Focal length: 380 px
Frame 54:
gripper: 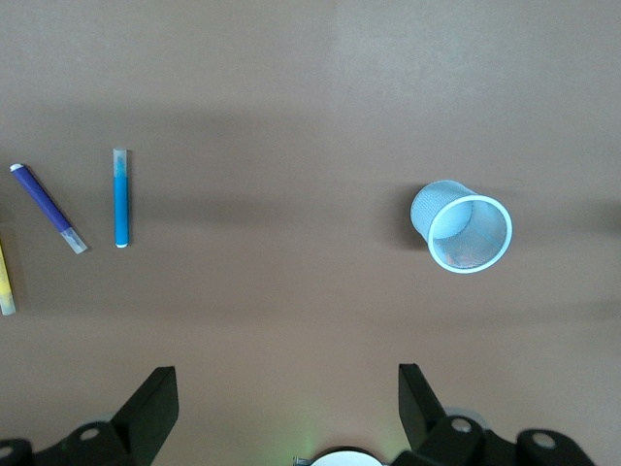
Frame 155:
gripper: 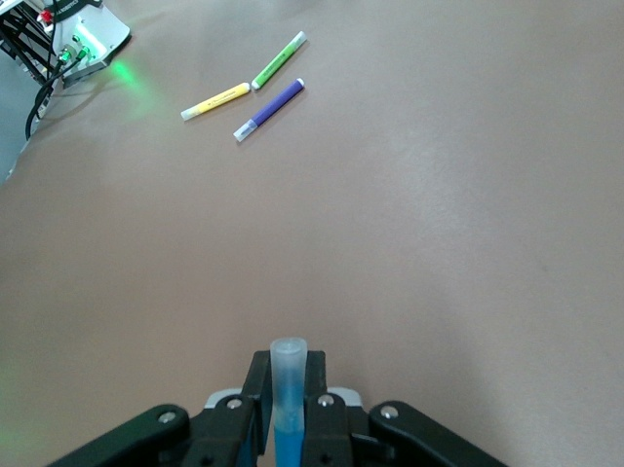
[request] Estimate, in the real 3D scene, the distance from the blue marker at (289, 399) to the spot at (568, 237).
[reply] 10.9 inches
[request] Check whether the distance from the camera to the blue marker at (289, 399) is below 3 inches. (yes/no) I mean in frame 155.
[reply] no
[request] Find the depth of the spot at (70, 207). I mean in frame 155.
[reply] 25.9 inches
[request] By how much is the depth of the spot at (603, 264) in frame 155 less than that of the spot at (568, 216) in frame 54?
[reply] 8.2 inches
